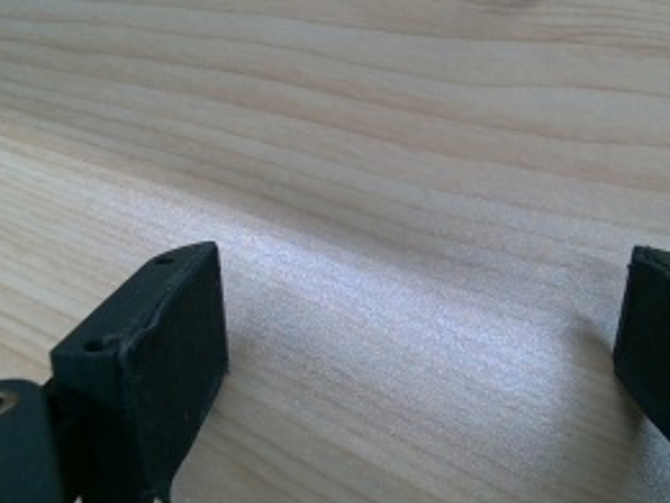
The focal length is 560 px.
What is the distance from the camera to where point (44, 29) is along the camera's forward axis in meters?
0.152

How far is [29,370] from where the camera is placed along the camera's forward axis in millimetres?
107

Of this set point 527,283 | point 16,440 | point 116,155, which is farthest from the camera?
point 116,155

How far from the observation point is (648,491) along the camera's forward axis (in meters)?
0.089

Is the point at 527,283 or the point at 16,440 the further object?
the point at 527,283

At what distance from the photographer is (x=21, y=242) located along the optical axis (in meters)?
0.120

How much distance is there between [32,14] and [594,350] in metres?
0.162

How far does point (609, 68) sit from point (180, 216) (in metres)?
0.110

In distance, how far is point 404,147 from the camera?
0.127 metres

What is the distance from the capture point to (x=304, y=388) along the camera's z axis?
101mm

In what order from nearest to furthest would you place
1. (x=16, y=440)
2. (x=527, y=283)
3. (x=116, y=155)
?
(x=16, y=440)
(x=527, y=283)
(x=116, y=155)

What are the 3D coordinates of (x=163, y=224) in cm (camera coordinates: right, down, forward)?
(-3.6, -0.6, 12.1)

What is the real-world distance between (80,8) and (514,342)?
0.141 metres

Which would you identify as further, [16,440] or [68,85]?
[68,85]

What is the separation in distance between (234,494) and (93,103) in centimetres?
9.7

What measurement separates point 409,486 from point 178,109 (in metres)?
0.099

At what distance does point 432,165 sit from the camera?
0.124 meters

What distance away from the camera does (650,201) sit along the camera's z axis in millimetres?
116

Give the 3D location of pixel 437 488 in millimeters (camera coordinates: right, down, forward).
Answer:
(17, 40, 91)

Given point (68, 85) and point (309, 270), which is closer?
point (309, 270)

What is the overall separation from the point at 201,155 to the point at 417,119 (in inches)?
1.98

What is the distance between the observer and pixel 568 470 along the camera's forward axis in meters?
0.091

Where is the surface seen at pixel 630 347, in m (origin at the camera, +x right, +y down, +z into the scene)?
(0.048, 0.016, 0.087)
